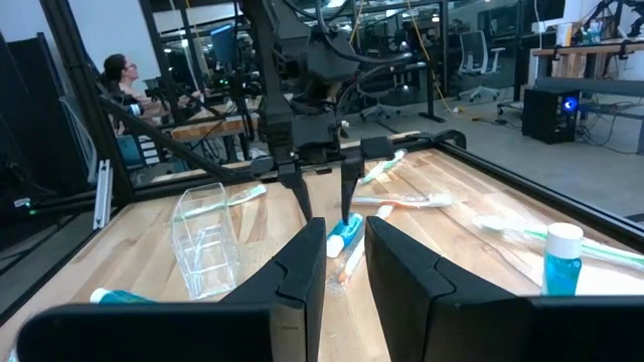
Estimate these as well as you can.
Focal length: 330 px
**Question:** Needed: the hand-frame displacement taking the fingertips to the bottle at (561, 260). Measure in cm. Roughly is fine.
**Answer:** 17 centimetres to the right; 9 centimetres down; 11 centimetres forward

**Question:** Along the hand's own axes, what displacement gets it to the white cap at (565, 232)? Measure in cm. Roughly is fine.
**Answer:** 18 centimetres to the right; 7 centimetres down; 12 centimetres forward

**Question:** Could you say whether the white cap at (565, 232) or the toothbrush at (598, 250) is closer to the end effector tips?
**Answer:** the white cap

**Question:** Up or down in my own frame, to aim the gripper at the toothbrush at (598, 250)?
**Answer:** down

